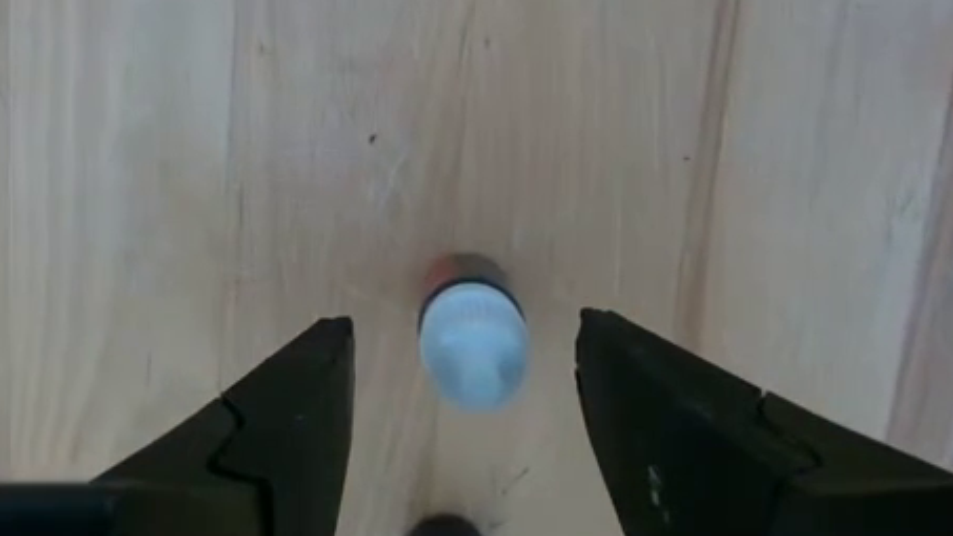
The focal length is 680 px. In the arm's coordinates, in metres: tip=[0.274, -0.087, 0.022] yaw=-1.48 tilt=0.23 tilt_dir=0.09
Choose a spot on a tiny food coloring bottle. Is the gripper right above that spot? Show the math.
Tiny food coloring bottle: at (470, 341)
Where the gripper would land: (460, 329)
Gap right in the image ≈ 0.001 m
Gap up in the image ≈ -0.001 m
Image right, in the arm's axes = (cos(yaw), sin(yaw)) = (cos(-1.48), sin(-1.48)) = (0.091, -0.996)
Image up, in the arm's axes = (-sin(yaw), cos(yaw)) = (0.996, 0.091)
Move = gap right * image right + gap up * image up = 0.001 * (0.091, -0.996) + (-0.001) * (0.996, 0.091) = (-0.001, -0.001) m
New position = tip + move = (0.274, -0.087) + (-0.001, -0.001) = (0.273, -0.088) m
Distance to move = sqrt((-0.001)^2 + (-0.001)^2) = 0.001 m
Lined up (within 0.02 m)? 0.001 < 0.02, so yes
